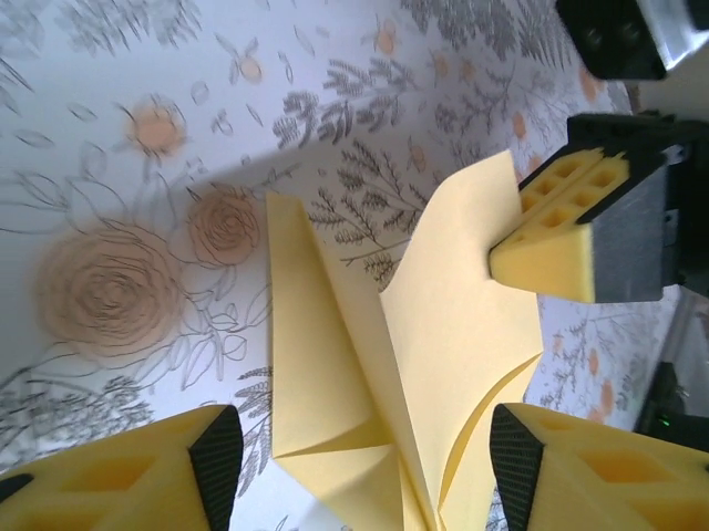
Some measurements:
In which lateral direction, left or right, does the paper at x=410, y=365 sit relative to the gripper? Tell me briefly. Should be right.
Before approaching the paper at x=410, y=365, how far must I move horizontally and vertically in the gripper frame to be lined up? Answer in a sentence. Move 1.6 cm right and 2.2 cm down.
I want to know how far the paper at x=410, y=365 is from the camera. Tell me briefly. Somewhere near 14.5 cm.
